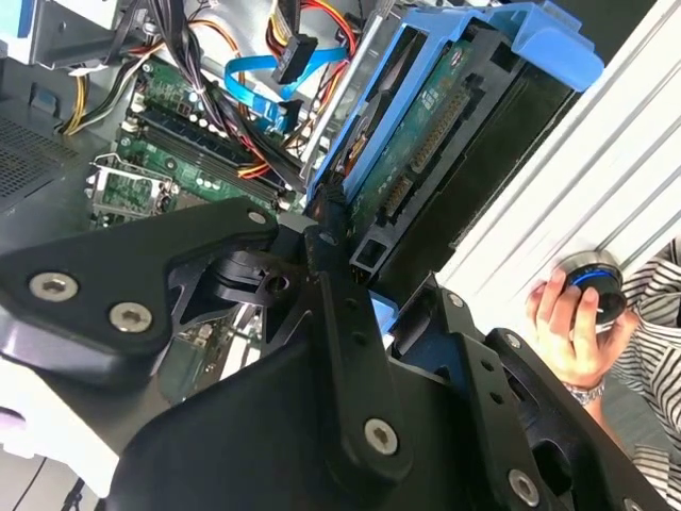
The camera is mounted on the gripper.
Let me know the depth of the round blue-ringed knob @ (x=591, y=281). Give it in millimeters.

431 mm

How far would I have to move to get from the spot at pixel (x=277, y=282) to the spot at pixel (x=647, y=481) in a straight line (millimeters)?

90 mm

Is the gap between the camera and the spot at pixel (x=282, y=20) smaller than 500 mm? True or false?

true

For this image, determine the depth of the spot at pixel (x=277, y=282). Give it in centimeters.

10.8 cm

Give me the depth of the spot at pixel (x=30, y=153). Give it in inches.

12.9 in

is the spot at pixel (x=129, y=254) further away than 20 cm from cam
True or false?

false

